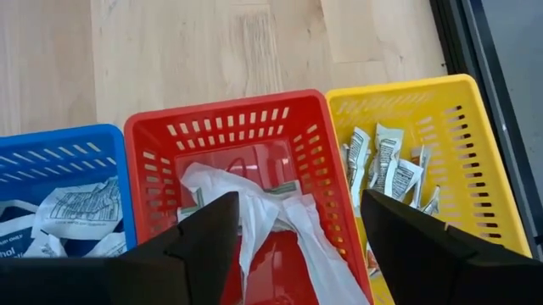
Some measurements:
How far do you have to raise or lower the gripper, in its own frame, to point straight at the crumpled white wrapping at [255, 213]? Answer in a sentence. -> The up/down move of the end effector in its own frame that lines it up with the crumpled white wrapping at [255, 213] is 4.3 centimetres down.
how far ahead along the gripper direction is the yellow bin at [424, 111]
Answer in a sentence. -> The forward distance from the fingertips along the gripper's axis to the yellow bin at [424, 111] is 11.6 centimetres.
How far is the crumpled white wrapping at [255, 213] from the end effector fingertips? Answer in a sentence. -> The distance separating the crumpled white wrapping at [255, 213] from the fingertips is 7.6 centimetres.
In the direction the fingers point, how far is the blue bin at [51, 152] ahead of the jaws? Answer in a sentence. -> Projected onto the approach axis, the distance from the fingertips to the blue bin at [51, 152] comes to 4.3 centimetres.
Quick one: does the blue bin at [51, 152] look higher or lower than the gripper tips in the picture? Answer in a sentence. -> The blue bin at [51, 152] is higher in the picture.
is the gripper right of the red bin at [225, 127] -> Yep
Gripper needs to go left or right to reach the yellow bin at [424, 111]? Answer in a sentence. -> Relative to my fingers, the yellow bin at [424, 111] is on my right.
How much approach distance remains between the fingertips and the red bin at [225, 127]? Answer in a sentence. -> Only counting the approach direction, the red bin at [225, 127] is forward of the fingertip plane by 7.5 centimetres.
